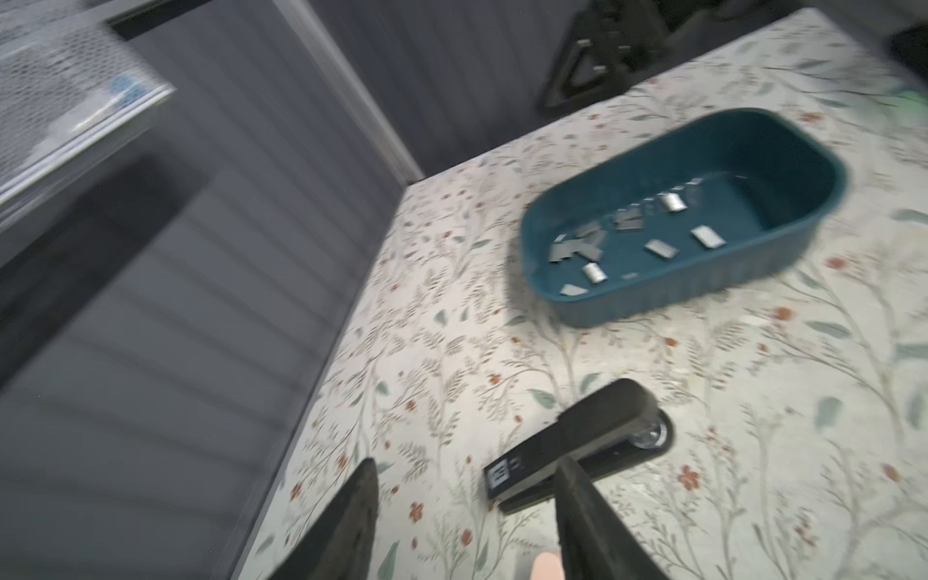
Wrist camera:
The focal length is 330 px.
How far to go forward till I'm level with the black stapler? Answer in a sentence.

The axial distance from the jaws to the black stapler is 9.9 centimetres.

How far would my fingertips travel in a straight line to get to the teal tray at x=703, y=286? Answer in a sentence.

From the fingertips, the distance to the teal tray comes to 28.5 centimetres.

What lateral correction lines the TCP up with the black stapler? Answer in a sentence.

The left-right offset of the black stapler with respect to the end effector is 8.2 centimetres to the right.

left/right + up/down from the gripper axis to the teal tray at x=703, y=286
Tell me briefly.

Move 21.0 centimetres to the right and 3.6 centimetres down.

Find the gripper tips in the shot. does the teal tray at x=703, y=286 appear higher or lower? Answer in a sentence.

In the shot, the teal tray at x=703, y=286 appears higher than the gripper tips.

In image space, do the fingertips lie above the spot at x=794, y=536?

Yes.

